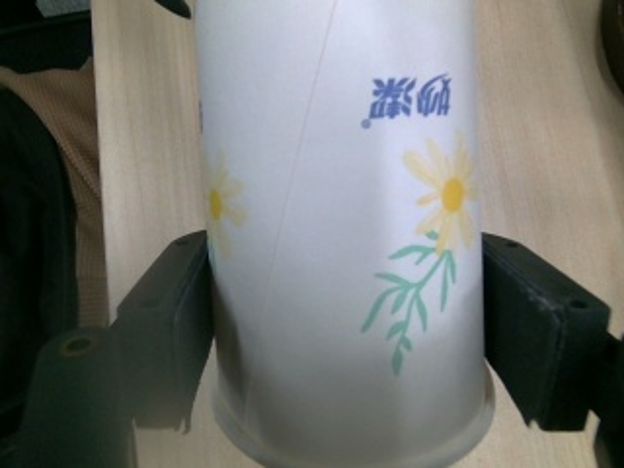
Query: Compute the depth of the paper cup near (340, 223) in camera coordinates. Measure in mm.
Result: 58
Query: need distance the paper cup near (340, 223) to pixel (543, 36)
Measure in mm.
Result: 155
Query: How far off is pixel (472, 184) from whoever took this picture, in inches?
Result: 2.6
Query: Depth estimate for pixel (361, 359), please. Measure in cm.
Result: 6.1
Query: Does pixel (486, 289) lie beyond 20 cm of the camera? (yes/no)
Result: no
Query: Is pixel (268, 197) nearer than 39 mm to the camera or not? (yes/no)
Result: no
